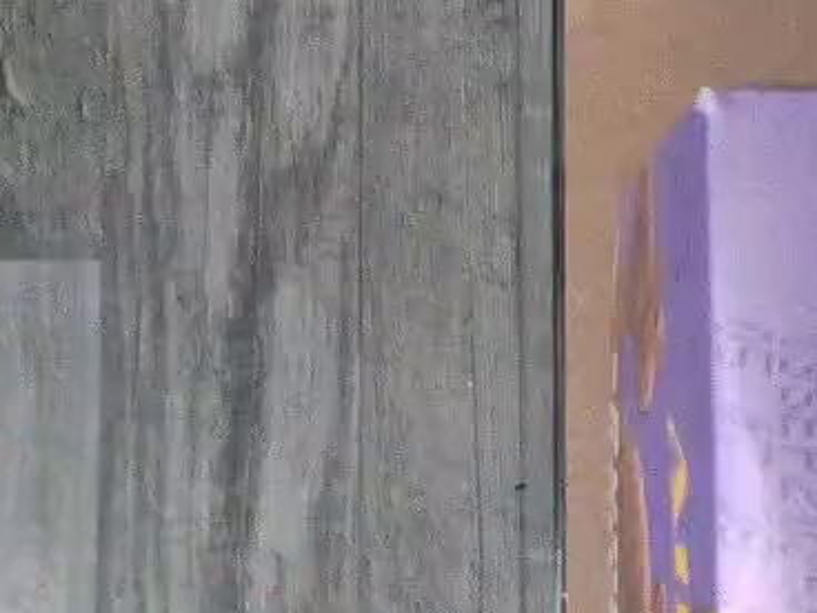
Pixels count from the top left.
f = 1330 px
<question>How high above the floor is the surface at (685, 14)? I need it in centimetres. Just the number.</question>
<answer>7.0</answer>
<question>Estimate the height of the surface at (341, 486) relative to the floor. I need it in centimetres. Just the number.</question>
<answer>0.0</answer>
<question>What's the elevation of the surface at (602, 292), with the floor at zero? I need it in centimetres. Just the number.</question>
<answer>6.9</answer>
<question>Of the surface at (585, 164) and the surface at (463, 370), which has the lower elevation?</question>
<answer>surface at (463, 370)</answer>
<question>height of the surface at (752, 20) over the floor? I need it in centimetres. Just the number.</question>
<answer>7.0</answer>
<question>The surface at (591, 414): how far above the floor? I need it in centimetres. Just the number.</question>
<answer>6.9</answer>
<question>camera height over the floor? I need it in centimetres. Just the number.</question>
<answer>39.4</answer>
